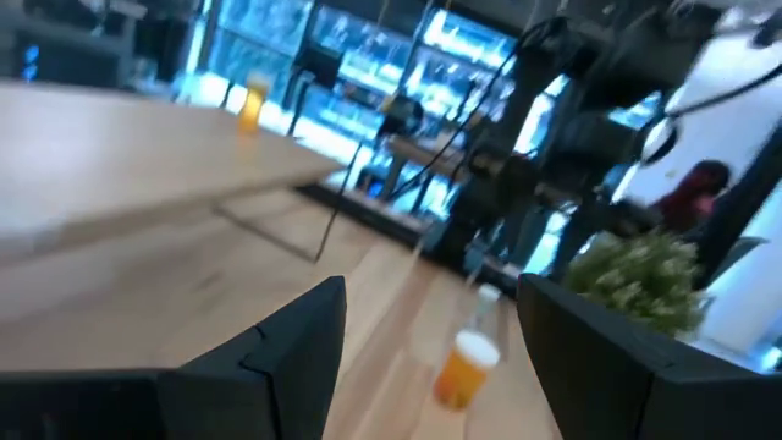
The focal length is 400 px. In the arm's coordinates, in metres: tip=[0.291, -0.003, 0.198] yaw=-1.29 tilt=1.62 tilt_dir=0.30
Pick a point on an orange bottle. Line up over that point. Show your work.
Orange bottle: at (468, 364)
Spot straight below the gripper: below the image
Offset right in the image ≈ 0.129 m
Offset up in the image ≈ 0.217 m
Image right, in the arm's axes = (cos(yaw), sin(yaw)) = (cos(-1.29), sin(-1.29)) = (0.277, -0.961)
Image up, in the arm's axes = (-sin(yaw), cos(yaw)) = (0.961, 0.277)
Move = offset right × image right + offset up × image up = 0.129 × (0.277, -0.961) + 0.217 × (0.961, 0.277) = (0.244, -0.064) m
New position = tip + move = (0.291, -0.003) + (0.244, -0.064) = (0.535, -0.067) m
Distance to move = √(0.244² + (-0.064)²) = 0.252 m
Lined up to begin with (within 0.02 m)? 0.252 ≥ 0.02, so no
